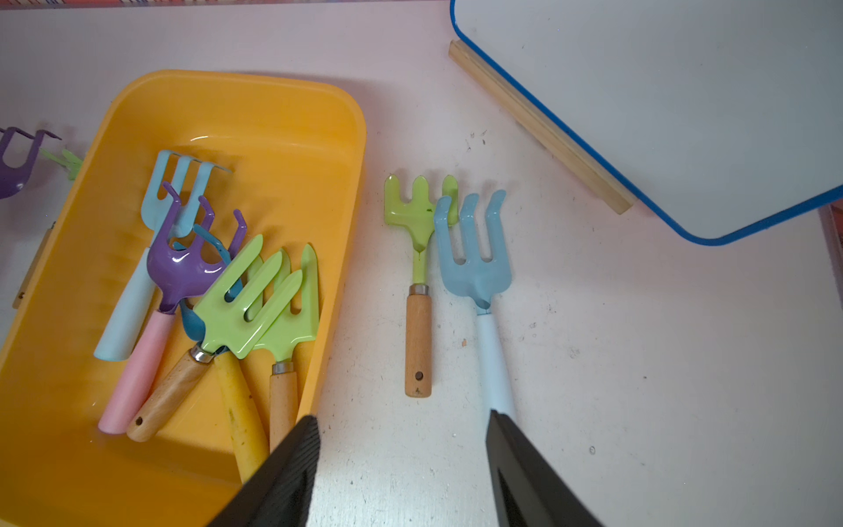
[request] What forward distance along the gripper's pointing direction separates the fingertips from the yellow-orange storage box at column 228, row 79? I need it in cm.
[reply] 25.0 cm
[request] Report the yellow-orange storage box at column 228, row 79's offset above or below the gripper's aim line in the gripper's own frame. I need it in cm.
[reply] Up by 10.7 cm
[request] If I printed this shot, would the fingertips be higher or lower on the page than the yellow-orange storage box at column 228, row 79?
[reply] Lower
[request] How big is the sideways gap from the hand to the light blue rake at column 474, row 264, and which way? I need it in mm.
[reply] Right by 59 mm
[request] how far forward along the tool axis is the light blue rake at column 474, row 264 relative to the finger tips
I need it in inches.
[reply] 7.1 in
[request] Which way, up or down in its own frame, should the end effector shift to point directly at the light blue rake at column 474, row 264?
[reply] Down
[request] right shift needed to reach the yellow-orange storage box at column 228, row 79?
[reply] No
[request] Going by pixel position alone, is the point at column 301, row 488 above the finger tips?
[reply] No
